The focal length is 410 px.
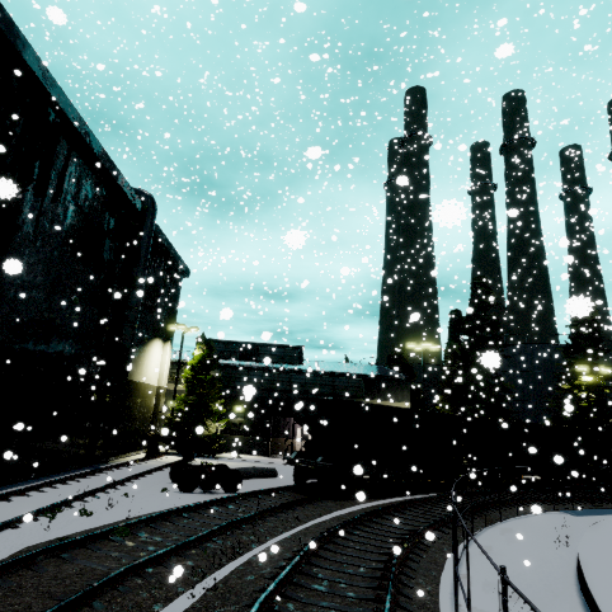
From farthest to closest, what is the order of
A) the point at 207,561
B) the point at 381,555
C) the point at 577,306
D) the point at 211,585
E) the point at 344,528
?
the point at 344,528 → the point at 381,555 → the point at 207,561 → the point at 211,585 → the point at 577,306

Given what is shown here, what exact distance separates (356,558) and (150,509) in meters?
7.34

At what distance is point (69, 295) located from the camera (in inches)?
759

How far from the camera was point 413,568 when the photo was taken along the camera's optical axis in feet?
33.2

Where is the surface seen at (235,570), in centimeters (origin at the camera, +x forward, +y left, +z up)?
(905, 162, -602)

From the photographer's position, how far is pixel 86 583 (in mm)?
7286

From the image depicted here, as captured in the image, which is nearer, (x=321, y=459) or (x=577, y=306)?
(x=577, y=306)

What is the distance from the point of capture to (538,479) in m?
33.0

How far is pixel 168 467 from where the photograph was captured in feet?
73.9

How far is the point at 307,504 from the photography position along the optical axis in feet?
53.5

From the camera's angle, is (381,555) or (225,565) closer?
(225,565)

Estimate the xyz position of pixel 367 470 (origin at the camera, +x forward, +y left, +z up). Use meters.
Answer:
(19.92, -2.91, -8.02)

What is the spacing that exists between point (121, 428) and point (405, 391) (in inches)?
929

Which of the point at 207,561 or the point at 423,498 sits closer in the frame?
the point at 207,561

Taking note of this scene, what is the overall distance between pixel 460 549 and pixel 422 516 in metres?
3.60

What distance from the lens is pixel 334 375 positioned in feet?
121

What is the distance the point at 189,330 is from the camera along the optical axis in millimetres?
33548

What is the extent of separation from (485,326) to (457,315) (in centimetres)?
499

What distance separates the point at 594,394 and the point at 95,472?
40.1m

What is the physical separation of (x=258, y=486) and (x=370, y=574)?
11.8m

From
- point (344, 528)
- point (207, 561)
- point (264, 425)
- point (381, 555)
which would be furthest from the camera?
point (264, 425)

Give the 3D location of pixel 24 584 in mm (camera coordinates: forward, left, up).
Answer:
(6988, 5140, -5092)

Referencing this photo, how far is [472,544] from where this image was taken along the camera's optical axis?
13.5 meters
